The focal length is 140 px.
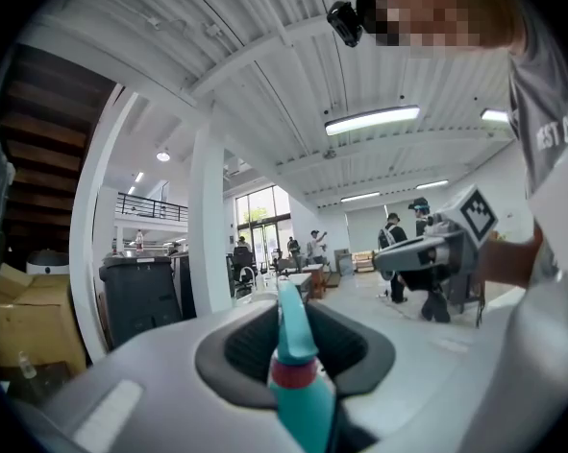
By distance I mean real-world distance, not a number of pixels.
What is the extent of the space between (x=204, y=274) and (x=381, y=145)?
2.99 meters

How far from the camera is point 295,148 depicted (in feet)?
7.54

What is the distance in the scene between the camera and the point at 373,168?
10.183ft

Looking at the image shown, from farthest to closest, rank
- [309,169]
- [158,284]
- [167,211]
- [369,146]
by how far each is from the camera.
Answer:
[167,211], [309,169], [369,146], [158,284]

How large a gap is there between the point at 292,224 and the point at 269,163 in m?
3.89

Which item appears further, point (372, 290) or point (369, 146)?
point (372, 290)

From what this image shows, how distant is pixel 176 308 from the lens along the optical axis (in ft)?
3.19

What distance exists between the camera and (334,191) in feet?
13.74

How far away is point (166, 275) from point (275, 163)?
97.12 inches

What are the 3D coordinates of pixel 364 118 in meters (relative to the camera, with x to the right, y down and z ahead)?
(0.893, -1.219, 1.273)

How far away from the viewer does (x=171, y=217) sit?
5.87m

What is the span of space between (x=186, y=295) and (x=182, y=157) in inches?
263.79

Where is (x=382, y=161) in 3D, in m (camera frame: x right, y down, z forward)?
(2.269, -1.511, 2.787)

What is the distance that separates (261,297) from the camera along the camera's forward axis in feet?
5.11

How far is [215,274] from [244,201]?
21.529 feet

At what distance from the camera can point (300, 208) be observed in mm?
6154

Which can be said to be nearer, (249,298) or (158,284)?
(158,284)

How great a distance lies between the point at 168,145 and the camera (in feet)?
14.58

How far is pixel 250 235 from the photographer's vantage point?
683.4 centimetres

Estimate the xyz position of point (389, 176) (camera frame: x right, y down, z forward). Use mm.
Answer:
(3032, -1472, 3494)

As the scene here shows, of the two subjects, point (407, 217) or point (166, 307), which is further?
point (407, 217)

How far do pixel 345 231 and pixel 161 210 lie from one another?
26.248 feet

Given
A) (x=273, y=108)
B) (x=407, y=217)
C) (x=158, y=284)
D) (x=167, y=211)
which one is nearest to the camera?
(x=158, y=284)
